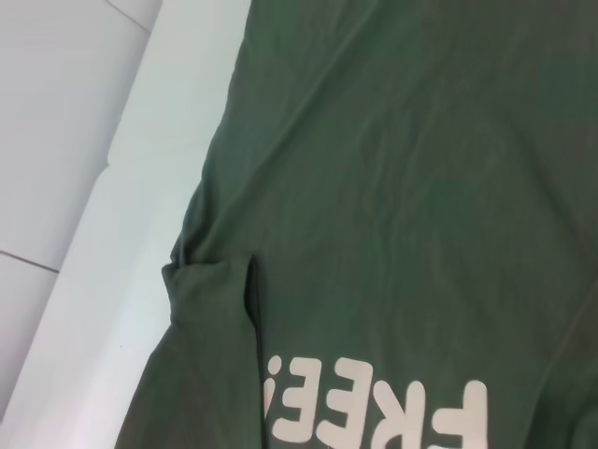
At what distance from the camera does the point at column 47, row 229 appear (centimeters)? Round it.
About 76 centimetres.
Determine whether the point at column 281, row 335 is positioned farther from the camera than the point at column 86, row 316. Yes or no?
No.
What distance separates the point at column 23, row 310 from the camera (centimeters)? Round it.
Around 74 centimetres.
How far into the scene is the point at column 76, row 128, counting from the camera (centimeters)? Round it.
The camera is 78 centimetres from the point at column 76, row 128.
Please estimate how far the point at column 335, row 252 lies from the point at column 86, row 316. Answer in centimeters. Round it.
~37 centimetres
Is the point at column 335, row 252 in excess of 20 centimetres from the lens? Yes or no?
Yes.
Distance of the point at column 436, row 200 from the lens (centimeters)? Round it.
It's 36 centimetres away.
